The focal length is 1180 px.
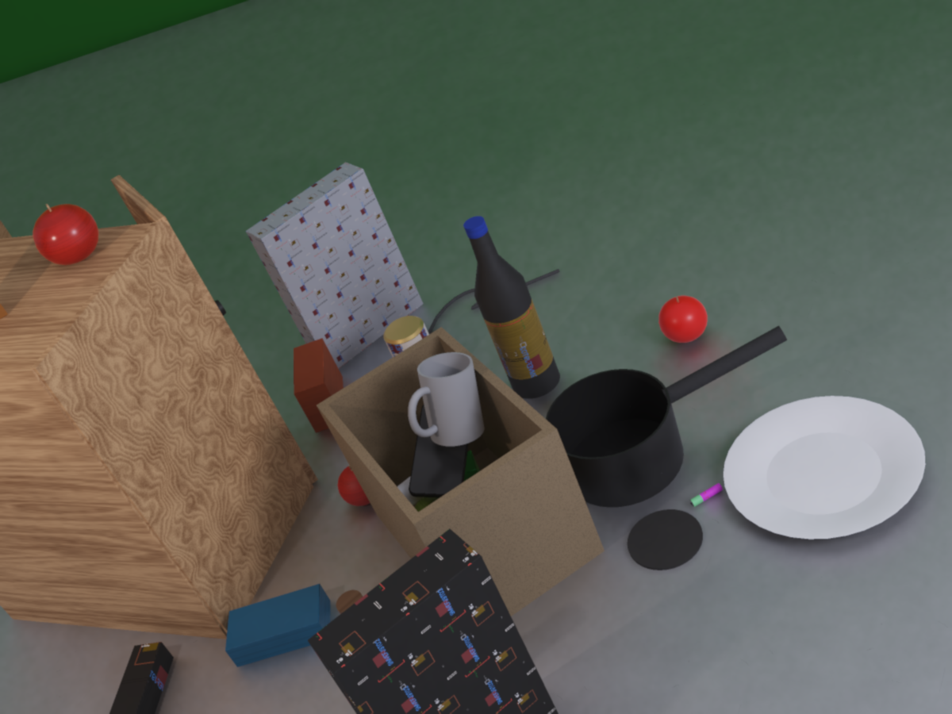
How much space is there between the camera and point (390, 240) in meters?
1.983

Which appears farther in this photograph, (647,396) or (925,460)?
(647,396)

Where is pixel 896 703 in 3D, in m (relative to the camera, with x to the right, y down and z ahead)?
(0.435, 0.358, 1.220)

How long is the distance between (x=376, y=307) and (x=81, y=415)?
0.719m

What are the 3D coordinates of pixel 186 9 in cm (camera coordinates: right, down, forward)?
(-91.2, -109.2, 371.1)

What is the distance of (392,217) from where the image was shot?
2.341 metres

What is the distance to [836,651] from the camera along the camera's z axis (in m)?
1.288

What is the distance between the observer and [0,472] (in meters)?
1.487

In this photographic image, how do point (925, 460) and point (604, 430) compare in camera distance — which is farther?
point (604, 430)

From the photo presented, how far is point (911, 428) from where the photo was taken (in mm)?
1467

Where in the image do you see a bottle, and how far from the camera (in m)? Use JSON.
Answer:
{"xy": [511, 317], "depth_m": 1.685}

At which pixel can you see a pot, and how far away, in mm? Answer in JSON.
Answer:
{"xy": [629, 419], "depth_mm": 1669}

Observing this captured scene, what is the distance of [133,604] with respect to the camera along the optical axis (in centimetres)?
162.0

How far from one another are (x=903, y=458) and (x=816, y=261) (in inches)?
17.86

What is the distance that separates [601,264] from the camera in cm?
198.6

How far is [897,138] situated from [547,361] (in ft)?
2.453

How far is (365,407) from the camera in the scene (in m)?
1.588

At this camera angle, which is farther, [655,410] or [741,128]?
[741,128]

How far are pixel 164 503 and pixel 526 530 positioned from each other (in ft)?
1.510
